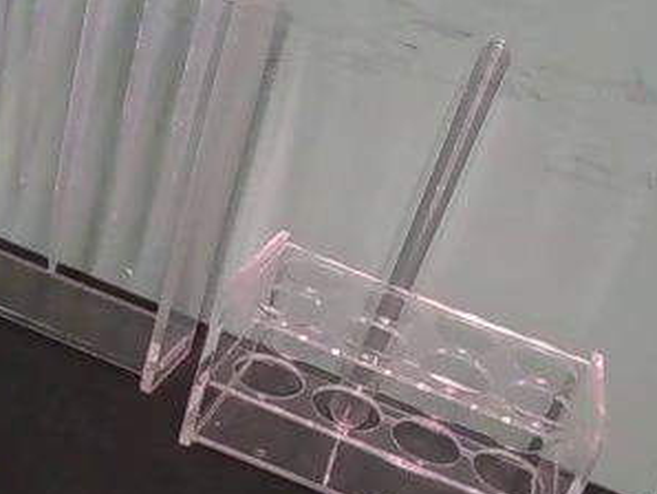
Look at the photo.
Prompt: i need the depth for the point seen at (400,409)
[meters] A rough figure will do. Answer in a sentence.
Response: Seen from the camera, the point seen at (400,409) lies at a depth of 0.41 m.

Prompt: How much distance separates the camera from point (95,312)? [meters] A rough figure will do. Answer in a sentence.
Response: The depth of point (95,312) is 0.42 m.

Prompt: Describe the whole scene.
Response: A clear plastic rack with round holes stands on a dark surface, with a thin, transparent rod or tube leaning up out of it. To the left is part of another clear structure with upright panels. The background is a plain grey-green surface with some dark smudges.

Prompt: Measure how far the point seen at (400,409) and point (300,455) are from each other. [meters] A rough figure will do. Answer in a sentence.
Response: The segment joining the point seen at (400,409) and point (300,455) has a length of 0.06 m.

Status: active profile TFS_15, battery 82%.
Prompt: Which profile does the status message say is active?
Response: The active profile is TFS_15.

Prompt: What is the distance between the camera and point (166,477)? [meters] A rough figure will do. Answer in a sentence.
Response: Relative to the camera, point (166,477) sits at a depth of 0.34 m.

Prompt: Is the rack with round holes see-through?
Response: Yes, the rack with round holes is see-through.

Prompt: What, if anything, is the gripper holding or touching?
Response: No gripper is visible in the photo, so nothing can be seen being held or touched by one.

